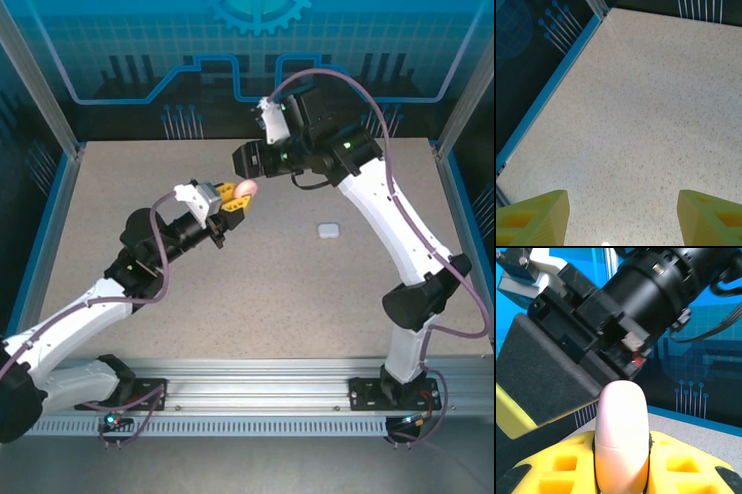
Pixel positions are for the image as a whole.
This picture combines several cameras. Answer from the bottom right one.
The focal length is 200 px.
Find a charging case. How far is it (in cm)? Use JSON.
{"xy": [622, 438], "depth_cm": 6.6}
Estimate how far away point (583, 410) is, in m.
0.77
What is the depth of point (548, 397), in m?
0.10
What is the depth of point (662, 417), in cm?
77.7
